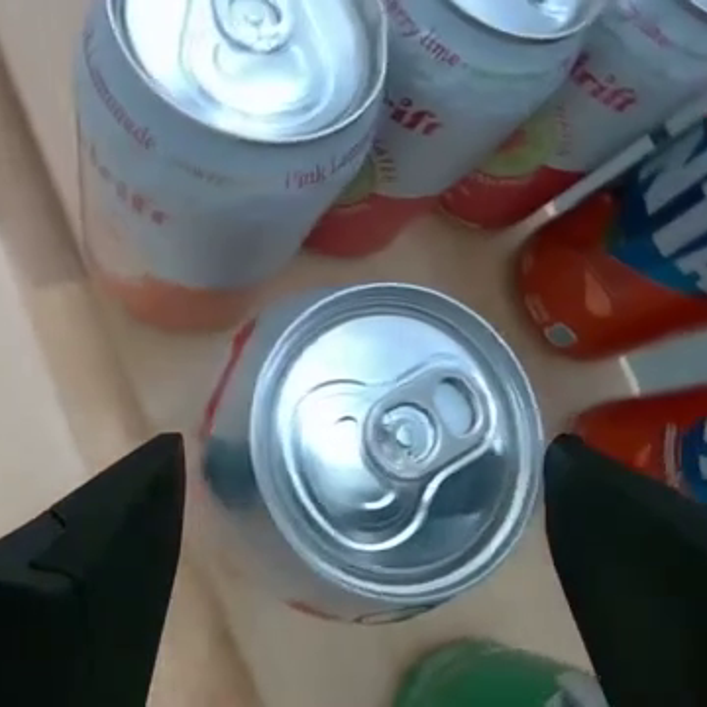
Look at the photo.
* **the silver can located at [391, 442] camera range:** 4 inches
